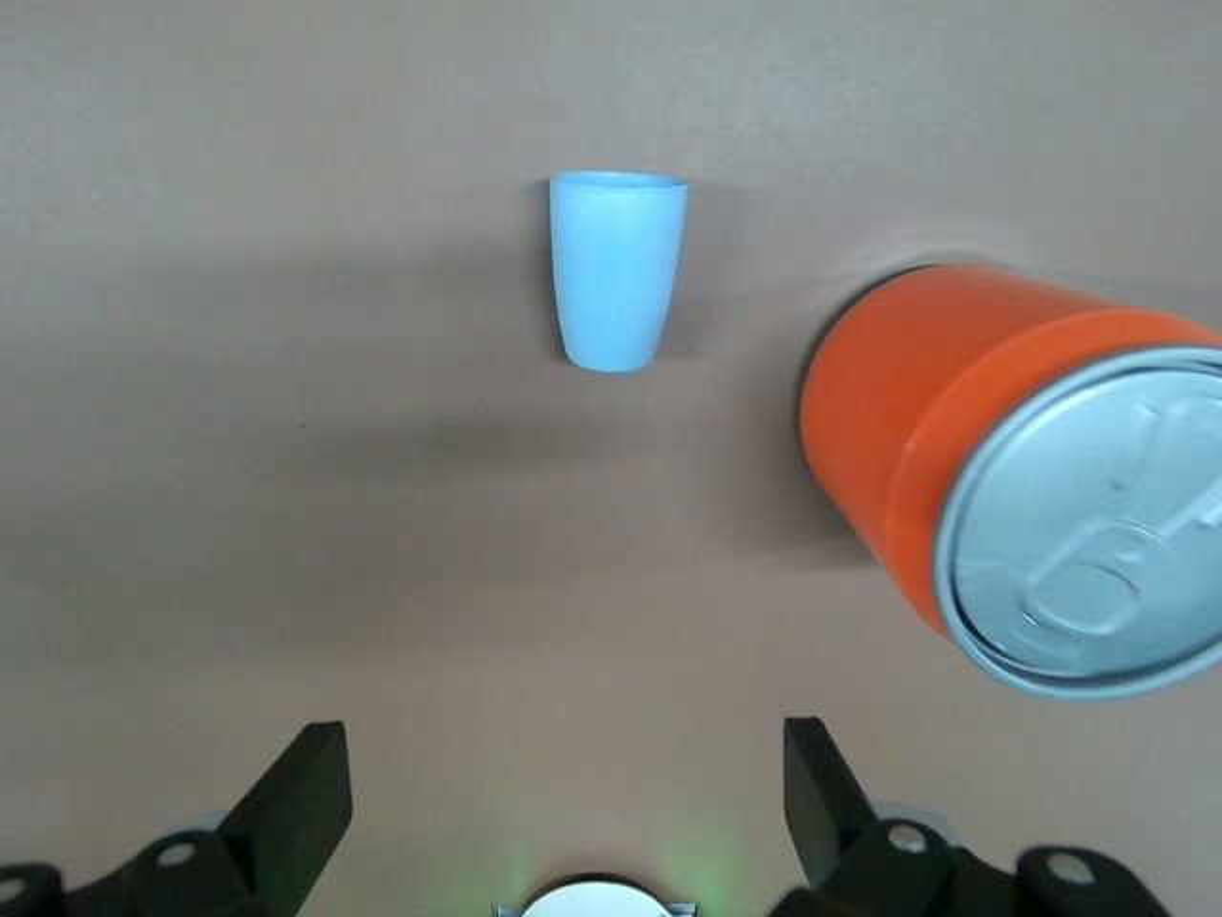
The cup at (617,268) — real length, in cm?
11.9 centimetres
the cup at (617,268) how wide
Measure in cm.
7.2 centimetres
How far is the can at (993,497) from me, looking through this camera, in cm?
30.3 centimetres
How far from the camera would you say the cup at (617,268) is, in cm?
39.9 centimetres
